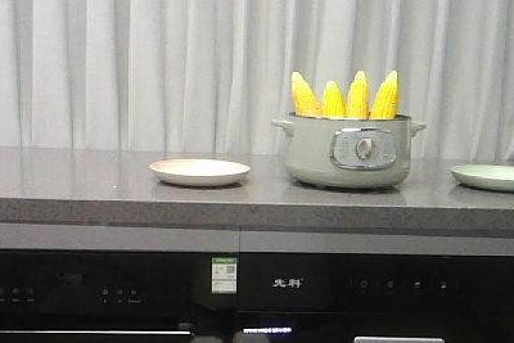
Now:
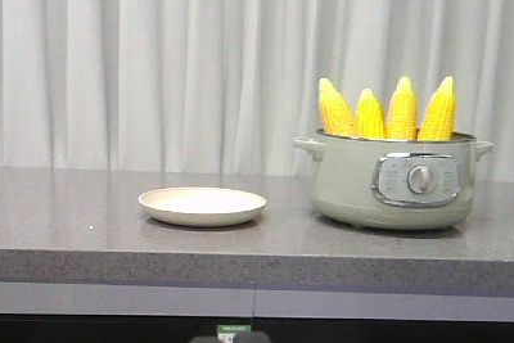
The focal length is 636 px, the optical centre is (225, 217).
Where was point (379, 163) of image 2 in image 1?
[335, 136]
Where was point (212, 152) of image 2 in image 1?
[207, 134]
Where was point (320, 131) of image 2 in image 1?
[292, 114]
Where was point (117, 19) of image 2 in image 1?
[127, 23]
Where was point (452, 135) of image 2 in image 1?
[395, 116]
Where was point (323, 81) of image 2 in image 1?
[295, 74]
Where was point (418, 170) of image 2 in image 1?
[364, 141]
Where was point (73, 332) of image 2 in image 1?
[104, 262]
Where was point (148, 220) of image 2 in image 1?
[157, 182]
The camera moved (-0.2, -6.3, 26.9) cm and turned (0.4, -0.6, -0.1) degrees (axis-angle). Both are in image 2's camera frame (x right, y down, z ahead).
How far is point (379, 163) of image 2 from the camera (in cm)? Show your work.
Same point in image 1: (335, 136)
Lens distortion: small
Corrected for the turn = (335, 136) rotated by (-0.4, 0.6, 0.1) degrees = (342, 141)
Parallax in x = 342 − 379 = -37 px
Pixels from centre = 342 − 225 = 117 px
Depth = (focal length × move right − pixels from centre × move ahead) ÷ parallax = (636 × (-0.2) − 117 × 26.9) ÷ (-37) = (-127.2 − 3147.3) ÷ (-37) = -3274.5 ÷ (-37) = 88.5 cm
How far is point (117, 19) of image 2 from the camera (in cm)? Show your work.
Same point in image 1: (127, 23)
Lens distortion: small
Corrected for the turn = (127, 23) rotated by (-0.4, 0.6, 0.1) degrees = (134, 28)
Parallax in x = 134 − 117 = 17 px
Pixels from centre = 134 − 225 = -91 px
Depth = (focal length × move right − pixels from centre × move ahead) ÷ parallax = (636 × (-0.2) − (-91) × 26.9) ÷ 17 = (-127.2 − (-2447.9)) ÷ 17 = 2320.7 ÷ 17 = 136.5 cm
